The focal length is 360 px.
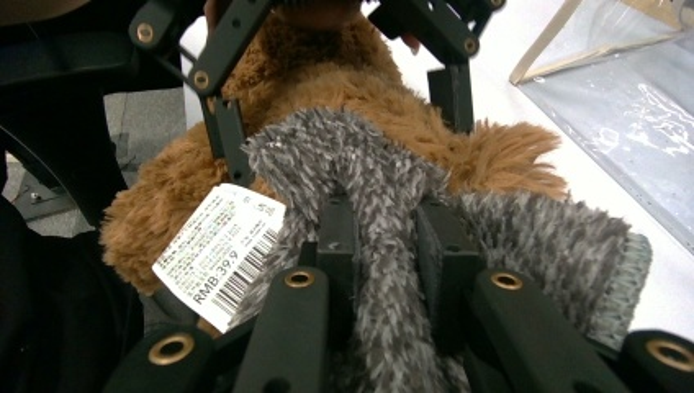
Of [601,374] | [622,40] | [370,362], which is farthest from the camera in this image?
[622,40]

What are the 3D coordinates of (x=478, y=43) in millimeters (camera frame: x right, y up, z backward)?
(58, 68, -157)

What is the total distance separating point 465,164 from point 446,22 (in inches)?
2.42

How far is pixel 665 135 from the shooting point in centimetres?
28.1

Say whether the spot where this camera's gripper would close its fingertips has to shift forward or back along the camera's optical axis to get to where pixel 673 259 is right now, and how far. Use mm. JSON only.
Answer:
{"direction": "forward", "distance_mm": 104}

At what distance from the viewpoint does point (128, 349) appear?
280 mm

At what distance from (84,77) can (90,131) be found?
0.087 m

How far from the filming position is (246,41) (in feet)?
0.448

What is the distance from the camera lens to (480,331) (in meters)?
0.066

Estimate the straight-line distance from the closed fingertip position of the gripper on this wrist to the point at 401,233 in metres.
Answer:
0.021

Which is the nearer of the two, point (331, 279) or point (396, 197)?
point (331, 279)

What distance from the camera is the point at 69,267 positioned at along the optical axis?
30.8cm

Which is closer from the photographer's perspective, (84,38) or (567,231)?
(567,231)

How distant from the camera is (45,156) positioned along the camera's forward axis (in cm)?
41.3

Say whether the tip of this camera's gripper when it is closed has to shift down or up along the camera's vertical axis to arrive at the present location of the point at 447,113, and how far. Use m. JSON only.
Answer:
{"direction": "up", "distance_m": 0.045}

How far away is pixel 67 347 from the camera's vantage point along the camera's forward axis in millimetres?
251

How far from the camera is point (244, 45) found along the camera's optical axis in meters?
0.136

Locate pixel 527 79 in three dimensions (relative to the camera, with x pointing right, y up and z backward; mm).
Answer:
(170, 110, -332)

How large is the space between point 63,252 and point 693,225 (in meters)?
0.500

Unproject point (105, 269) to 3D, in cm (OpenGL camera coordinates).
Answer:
(-23.1, -7.0, -33.8)

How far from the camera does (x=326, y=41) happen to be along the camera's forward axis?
20.0 cm

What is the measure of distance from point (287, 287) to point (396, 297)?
0.99 inches

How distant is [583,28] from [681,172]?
20.8 centimetres

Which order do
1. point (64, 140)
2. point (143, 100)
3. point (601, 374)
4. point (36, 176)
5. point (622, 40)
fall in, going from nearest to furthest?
point (601, 374), point (622, 40), point (64, 140), point (36, 176), point (143, 100)

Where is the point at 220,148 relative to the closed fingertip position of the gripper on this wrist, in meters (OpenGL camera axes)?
(-0.062, 0.027, -0.038)

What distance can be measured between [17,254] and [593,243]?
35.3 cm

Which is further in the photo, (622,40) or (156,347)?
(622,40)
